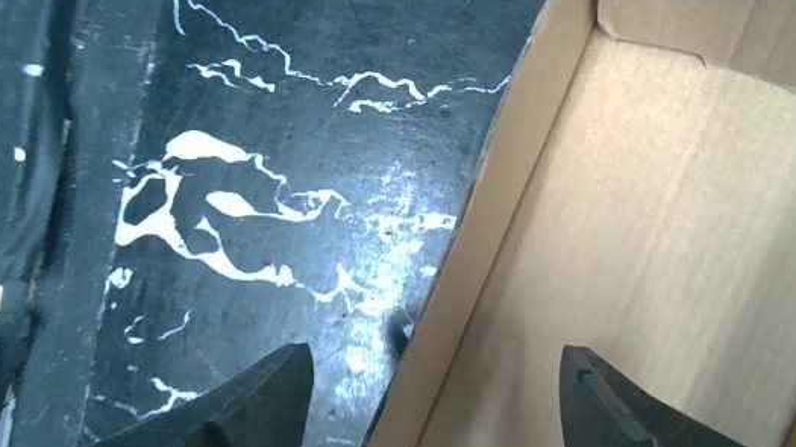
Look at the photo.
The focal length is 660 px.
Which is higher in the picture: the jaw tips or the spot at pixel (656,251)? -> The spot at pixel (656,251).
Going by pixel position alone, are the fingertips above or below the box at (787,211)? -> Below.
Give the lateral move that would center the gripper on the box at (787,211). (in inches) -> 3.6 in to the right.
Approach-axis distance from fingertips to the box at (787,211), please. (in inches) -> Around 1.6 in.
